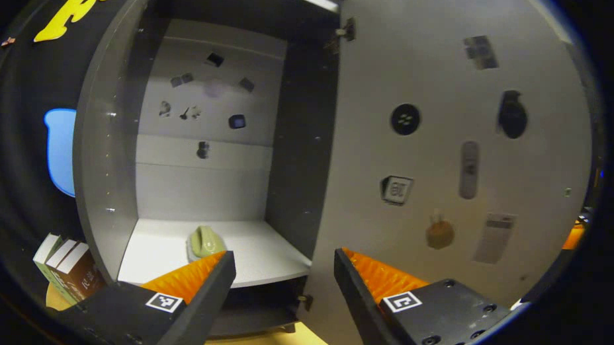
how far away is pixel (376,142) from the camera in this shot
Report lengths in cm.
About 26.0cm.

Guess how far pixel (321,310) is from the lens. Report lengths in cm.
About 31.7cm.

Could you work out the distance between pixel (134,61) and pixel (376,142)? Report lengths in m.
About 0.422m.

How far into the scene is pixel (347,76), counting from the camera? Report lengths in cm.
About 30.1cm.

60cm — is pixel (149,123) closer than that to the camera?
Yes.

